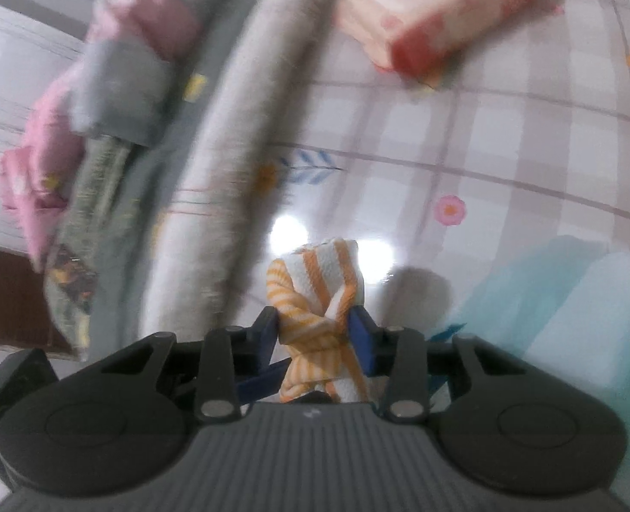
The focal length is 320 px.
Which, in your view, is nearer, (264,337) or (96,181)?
(264,337)

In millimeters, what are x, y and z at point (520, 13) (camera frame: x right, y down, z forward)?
(175, -203, 170)

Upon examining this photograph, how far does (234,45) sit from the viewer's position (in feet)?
1.167

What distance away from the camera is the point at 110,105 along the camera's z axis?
0.396 m

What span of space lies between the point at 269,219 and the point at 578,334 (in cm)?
26.4

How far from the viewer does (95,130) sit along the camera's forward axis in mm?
416

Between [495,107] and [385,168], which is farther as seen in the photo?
[385,168]

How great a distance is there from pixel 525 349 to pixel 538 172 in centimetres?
11.0

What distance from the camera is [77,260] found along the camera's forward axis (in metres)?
0.507

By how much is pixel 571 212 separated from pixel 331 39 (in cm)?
28.9

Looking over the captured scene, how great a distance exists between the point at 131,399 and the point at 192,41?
63.7 centimetres

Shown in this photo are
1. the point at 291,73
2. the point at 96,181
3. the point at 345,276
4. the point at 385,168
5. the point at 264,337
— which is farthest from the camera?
the point at 96,181

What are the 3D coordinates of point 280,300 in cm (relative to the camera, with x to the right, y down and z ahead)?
(-1.5, 2.0, 13.8)

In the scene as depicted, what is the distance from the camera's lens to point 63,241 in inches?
20.78

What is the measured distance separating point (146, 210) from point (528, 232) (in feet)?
1.366

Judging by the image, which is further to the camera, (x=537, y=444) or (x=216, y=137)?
(x=216, y=137)

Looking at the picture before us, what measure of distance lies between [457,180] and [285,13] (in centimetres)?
25.9

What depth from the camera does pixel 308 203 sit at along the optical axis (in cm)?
27.3

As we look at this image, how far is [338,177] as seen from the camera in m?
0.260

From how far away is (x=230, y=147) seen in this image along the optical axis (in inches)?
10.35

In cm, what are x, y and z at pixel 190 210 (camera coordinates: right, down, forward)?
(-11.0, -4.0, 26.6)

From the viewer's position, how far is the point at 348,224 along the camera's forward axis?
0.808 feet

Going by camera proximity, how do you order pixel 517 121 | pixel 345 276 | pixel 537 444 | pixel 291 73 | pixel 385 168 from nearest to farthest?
pixel 537 444, pixel 345 276, pixel 517 121, pixel 385 168, pixel 291 73
